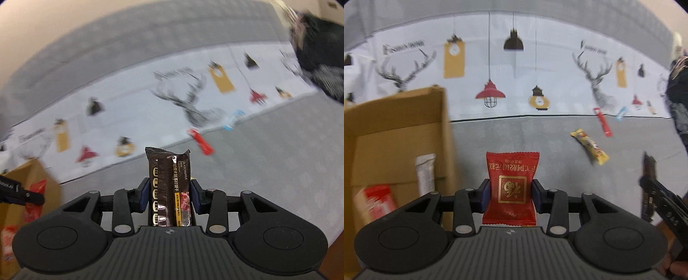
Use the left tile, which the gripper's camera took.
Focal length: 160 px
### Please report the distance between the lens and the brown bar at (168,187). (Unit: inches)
5

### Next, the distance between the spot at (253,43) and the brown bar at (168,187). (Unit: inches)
28

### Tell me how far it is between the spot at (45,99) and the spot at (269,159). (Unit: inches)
30

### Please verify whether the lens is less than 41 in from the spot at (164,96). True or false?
True

